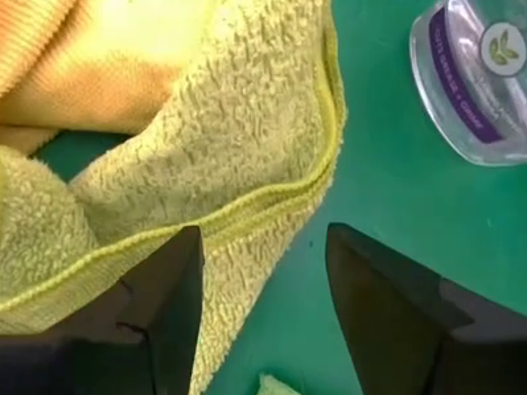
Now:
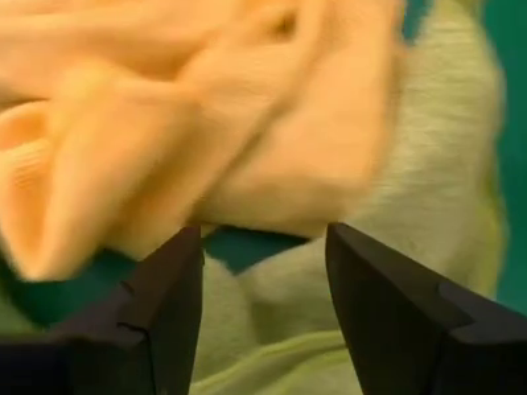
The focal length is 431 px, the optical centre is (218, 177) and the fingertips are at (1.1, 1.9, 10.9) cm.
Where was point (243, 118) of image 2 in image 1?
out of view
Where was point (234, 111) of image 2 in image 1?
out of view
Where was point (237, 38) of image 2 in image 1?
out of view
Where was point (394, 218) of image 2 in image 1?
[213, 92]
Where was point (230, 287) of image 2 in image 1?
[55, 190]
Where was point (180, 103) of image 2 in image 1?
out of view
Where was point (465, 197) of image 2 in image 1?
[296, 69]
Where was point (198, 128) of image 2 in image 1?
out of view
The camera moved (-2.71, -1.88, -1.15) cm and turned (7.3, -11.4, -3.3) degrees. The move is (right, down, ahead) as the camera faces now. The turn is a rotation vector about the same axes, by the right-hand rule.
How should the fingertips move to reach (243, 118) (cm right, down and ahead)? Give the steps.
In image 1: out of view, so can't triangulate
Depth by eye ≈ 14.1 cm
Right of the camera = (x − centre x) × depth ÷ focal length = (243 − 218) × 14.1 ÷ 431 = 0.8 cm
Down from the camera = (y − centre y) × depth ÷ focal length = (118 − 177) × 14.1 ÷ 431 = -1.9 cm
From the fingertips = (right, down, depth) − fingertips = (0.8, -1.9, 14.1) − (1.1, 1.9, 10.9) = (-0.3, -3.8, 3.2) cm
Between the fingers? no
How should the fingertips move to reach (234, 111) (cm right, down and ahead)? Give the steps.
In image 1: out of view, so can't triangulate
Depth by eye ≈ 14.1 cm
Right of the camera = (x − centre x) × depth ÷ focal length = (234 − 218) × 14.1 ÷ 431 = 0.5 cm
Down from the camera = (y − centre y) × depth ÷ focal length = (111 − 177) × 14.1 ÷ 431 = -2.2 cm
From the fingertips = (right, down, depth) − fingertips = (0.5, -2.2, 14.1) − (1.1, 1.9, 10.9) = (-0.6, -4.1, 3.2) cm
Between the fingers? no
